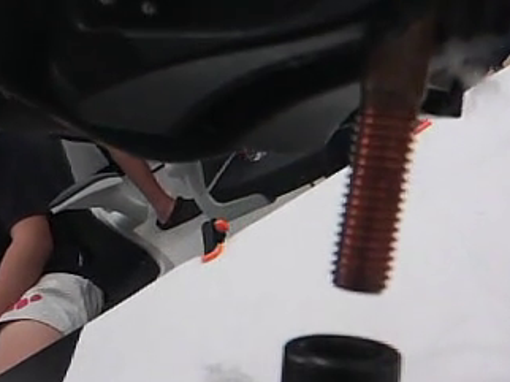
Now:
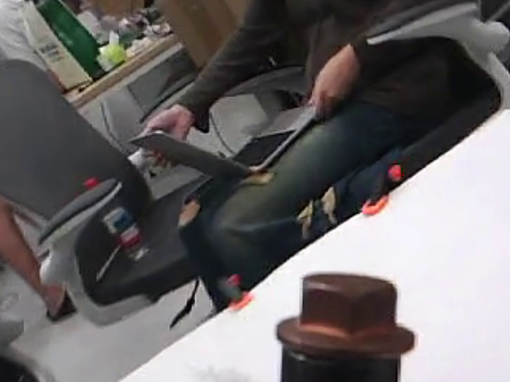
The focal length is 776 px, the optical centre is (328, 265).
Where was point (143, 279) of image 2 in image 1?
[263, 176]
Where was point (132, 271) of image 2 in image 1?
[250, 172]
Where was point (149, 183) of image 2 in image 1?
hidden
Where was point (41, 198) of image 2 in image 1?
hidden
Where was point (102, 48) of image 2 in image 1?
out of view
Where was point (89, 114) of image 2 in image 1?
hidden
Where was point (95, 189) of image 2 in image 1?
hidden
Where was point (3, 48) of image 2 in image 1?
out of view
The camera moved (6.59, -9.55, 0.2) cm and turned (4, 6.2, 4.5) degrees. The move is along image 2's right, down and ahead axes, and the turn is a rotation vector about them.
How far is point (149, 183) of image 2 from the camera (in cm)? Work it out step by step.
Same point in image 1: hidden, so can't triangulate
Estimated depth ≈ 234.3 cm
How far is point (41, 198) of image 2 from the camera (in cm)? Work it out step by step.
Same point in image 1: hidden, so can't triangulate
Estimated depth ≈ 196.0 cm
